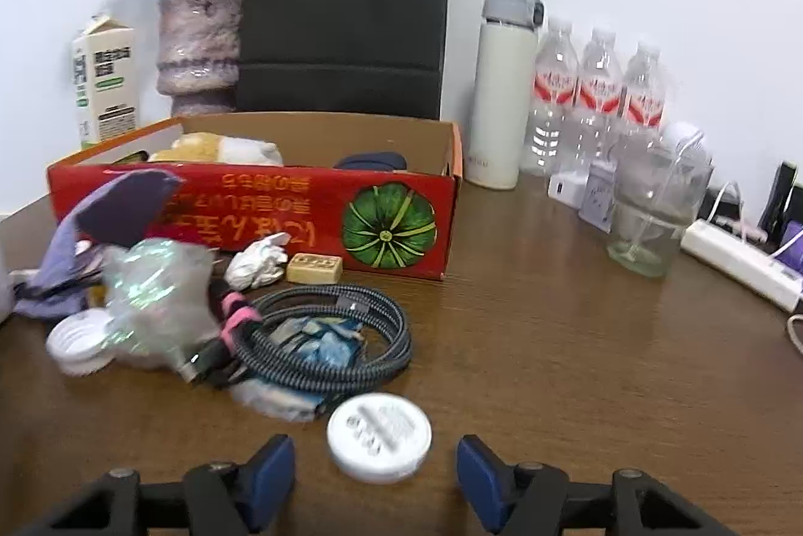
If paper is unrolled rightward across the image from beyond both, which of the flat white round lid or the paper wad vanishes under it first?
the paper wad
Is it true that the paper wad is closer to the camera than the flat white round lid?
no
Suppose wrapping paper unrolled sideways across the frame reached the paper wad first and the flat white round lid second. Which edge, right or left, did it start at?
left
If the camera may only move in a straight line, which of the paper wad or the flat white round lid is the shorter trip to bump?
the flat white round lid
